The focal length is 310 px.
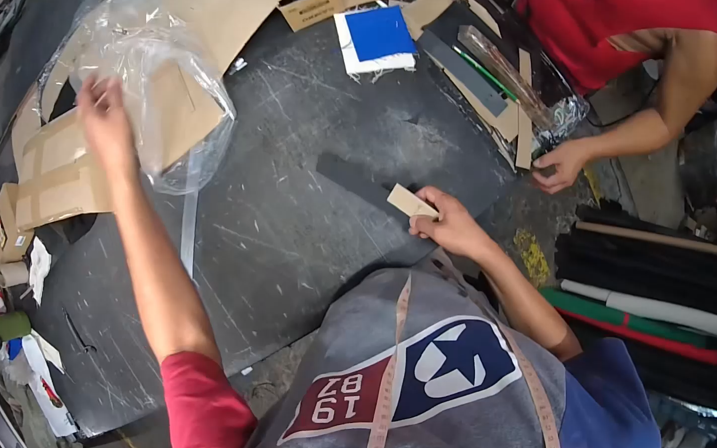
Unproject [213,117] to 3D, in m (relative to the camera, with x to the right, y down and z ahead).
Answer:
(-0.282, -0.211, 0.532)

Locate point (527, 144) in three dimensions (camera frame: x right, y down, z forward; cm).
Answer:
(35.0, -15.5, 54.3)

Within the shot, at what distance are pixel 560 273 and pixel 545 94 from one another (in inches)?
51.98

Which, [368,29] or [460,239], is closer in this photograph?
[460,239]

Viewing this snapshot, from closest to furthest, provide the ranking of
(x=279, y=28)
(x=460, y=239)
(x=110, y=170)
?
(x=110, y=170) → (x=460, y=239) → (x=279, y=28)

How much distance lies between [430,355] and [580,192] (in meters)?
1.695

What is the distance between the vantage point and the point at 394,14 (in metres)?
0.504

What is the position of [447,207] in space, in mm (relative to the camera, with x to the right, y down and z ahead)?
(129, -23, 432)

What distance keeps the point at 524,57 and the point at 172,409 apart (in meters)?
0.832

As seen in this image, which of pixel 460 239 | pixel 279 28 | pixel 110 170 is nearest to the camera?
pixel 110 170

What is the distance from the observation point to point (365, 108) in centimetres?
52.6

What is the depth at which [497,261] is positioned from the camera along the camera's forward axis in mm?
398

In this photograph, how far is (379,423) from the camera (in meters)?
0.198

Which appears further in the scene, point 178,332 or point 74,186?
point 74,186

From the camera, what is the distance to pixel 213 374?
0.289m

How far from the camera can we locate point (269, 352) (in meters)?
0.545

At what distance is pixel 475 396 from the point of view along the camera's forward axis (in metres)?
0.212

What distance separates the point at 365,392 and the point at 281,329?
311 mm

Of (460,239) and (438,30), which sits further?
(438,30)

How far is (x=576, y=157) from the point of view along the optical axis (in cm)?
49.7

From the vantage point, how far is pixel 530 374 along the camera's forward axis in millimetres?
206

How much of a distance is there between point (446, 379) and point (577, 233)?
66.91 inches

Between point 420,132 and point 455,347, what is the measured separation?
1.256ft
